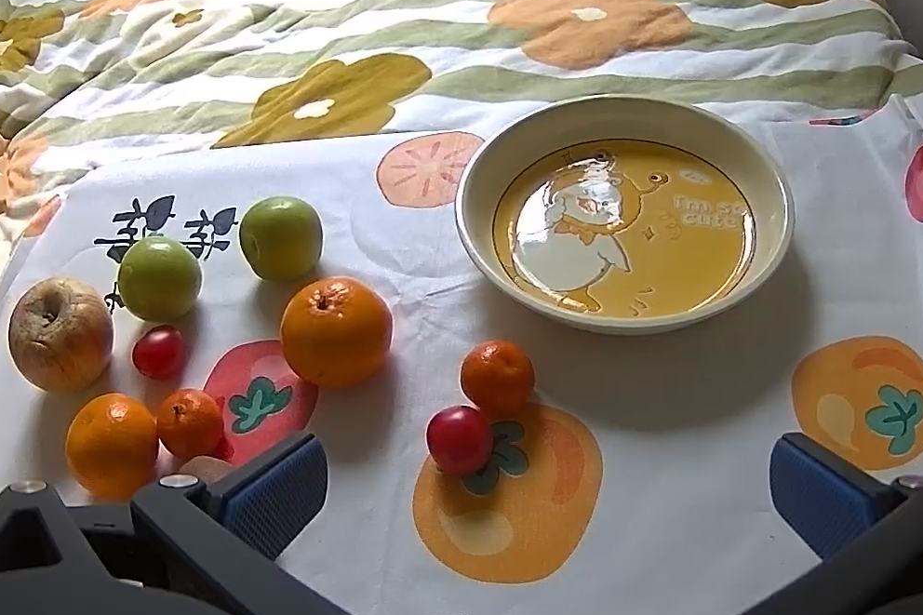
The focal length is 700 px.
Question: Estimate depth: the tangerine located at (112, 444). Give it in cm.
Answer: 30.1 centimeters

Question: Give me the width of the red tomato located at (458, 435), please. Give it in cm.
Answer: 3.1 centimeters

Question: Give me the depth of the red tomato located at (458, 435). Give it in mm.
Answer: 318 millimeters

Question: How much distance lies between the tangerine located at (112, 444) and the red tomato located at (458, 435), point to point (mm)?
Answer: 184 millimeters

